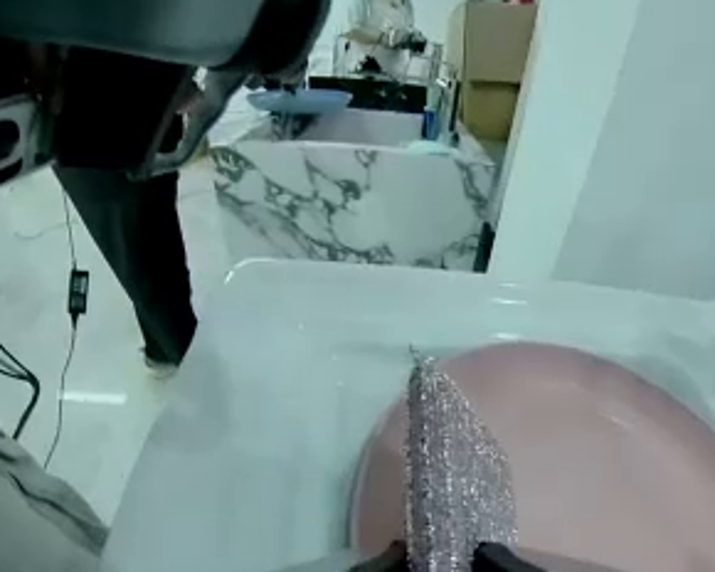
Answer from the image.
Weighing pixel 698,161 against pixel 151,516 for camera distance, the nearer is pixel 151,516.
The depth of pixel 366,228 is 656 millimetres.
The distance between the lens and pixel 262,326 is 248 millimetres.
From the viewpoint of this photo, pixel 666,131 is 242 millimetres away.
